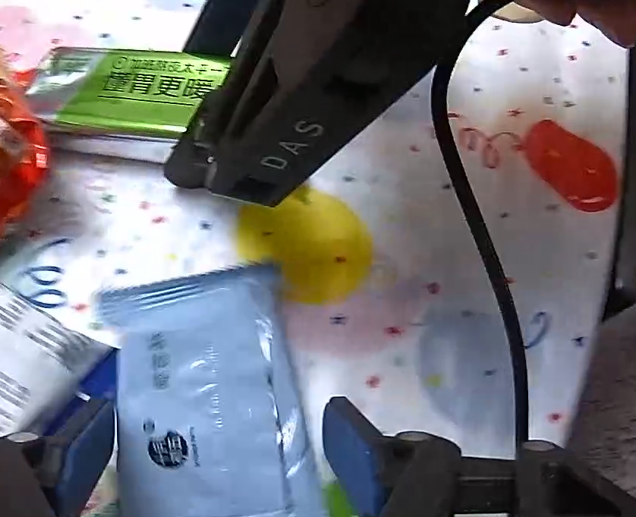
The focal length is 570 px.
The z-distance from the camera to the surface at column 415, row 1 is 0.089m.
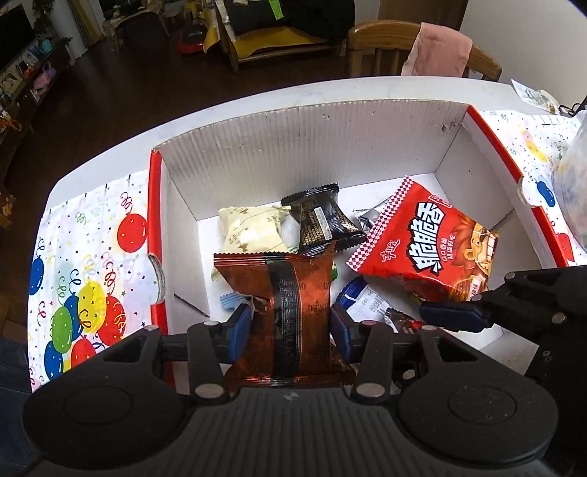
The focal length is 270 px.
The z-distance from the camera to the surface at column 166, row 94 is 1.537m.
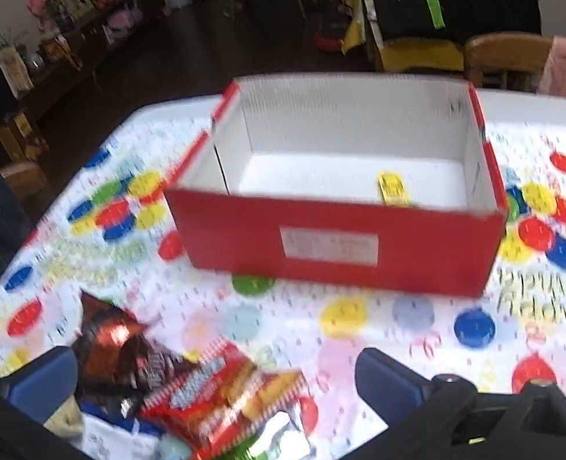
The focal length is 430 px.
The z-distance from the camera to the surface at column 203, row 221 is 0.369m.
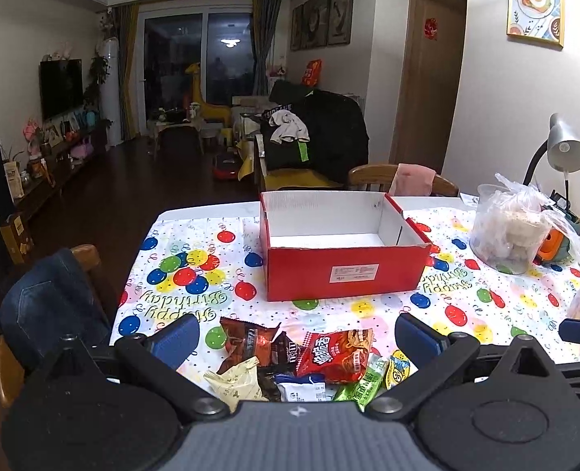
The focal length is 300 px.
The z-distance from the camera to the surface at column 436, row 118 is 2.414m.
